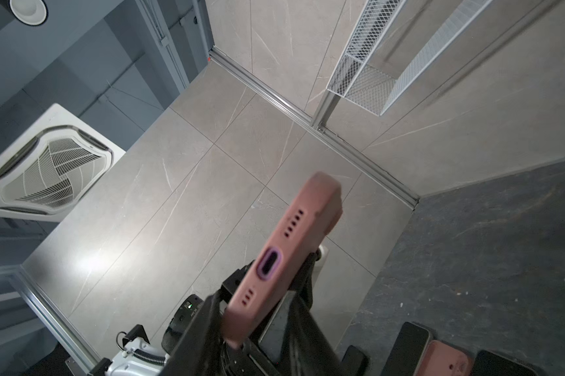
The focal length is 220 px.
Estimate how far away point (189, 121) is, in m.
0.872
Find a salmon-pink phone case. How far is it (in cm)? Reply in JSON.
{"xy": [309, 220], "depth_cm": 7.5}
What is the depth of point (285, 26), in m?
0.607
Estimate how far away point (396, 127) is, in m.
0.609
